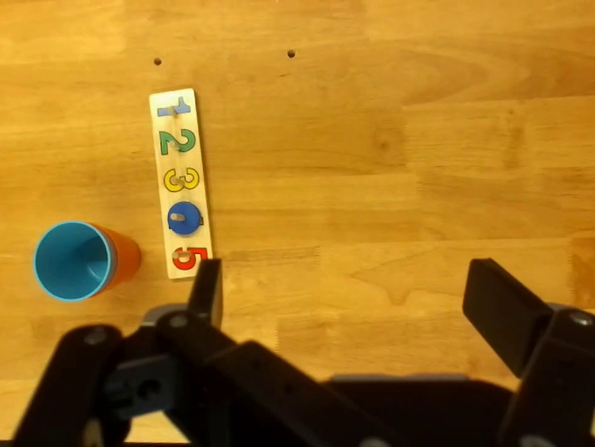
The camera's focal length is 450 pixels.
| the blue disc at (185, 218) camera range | 511 millimeters |
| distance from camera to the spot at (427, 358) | 507 millimeters |
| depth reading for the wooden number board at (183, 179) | 522 millimeters |
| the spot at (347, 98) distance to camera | 523 millimeters |
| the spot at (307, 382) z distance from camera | 86 millimeters |
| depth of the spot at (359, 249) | 515 millimeters |
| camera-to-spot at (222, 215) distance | 525 millimeters |
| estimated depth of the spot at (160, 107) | 530 millimeters |
